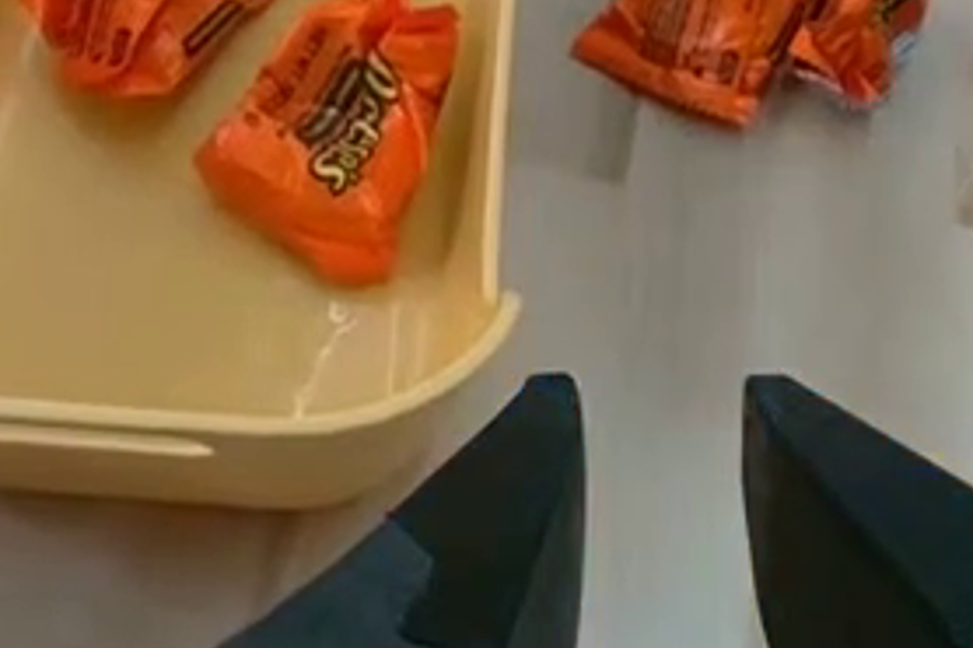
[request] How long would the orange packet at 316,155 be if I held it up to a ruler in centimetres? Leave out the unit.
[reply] 6.8
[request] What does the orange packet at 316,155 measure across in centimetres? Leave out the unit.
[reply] 4.4
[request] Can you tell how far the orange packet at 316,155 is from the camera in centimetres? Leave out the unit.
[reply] 25.6
